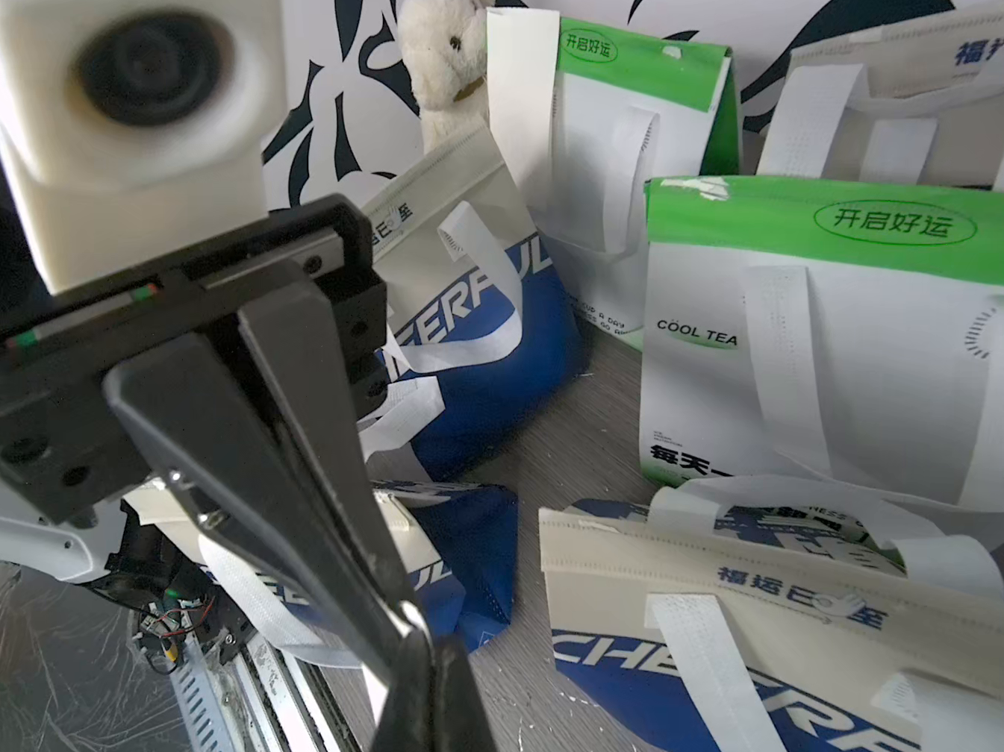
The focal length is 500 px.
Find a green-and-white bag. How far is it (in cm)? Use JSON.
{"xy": [613, 107], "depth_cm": 34.7}
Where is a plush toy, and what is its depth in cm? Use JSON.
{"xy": [443, 7], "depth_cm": 53.9}
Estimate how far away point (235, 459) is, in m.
0.10
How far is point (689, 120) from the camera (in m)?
0.32
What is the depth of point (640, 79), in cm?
32.5
